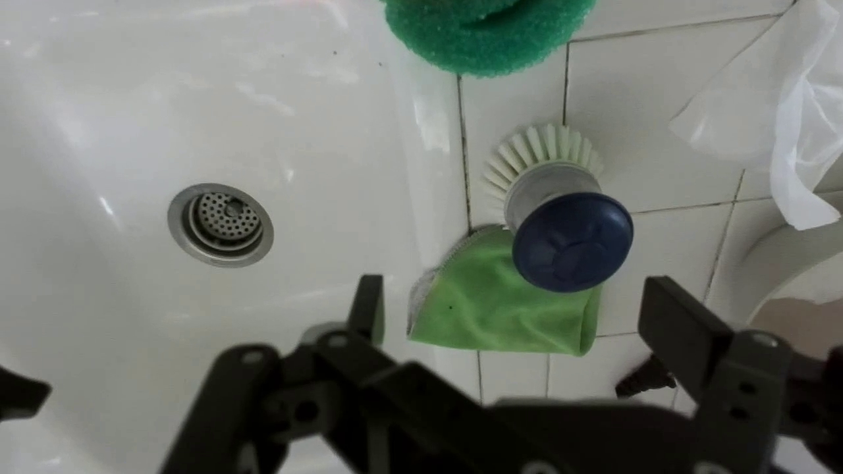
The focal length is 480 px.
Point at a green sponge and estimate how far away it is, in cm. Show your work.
Location: (481, 38)
Edge pixels: (399, 38), (569, 38)
Size in pixels = 569 - 399 = 170 px
Actual size ≈ 7.3 cm
Distance = focal length * actual size / size in pixels = 480 * 7.3 / 170 = 20.6 cm
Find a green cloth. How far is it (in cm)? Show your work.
Location: (484, 311)
Edge pixels: (430, 282), (598, 300)
Size in pixels = sqrt((598 - 430)^2 + (300 - 282)^2) = 169 px
Actual size ≈ 11.4 cm
Distance = focal length * actual size / size in pixels = 480 * 11.4 / 169 = 32.4 cm
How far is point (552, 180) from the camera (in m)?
0.242
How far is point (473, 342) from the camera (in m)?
0.348
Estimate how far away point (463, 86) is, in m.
0.257
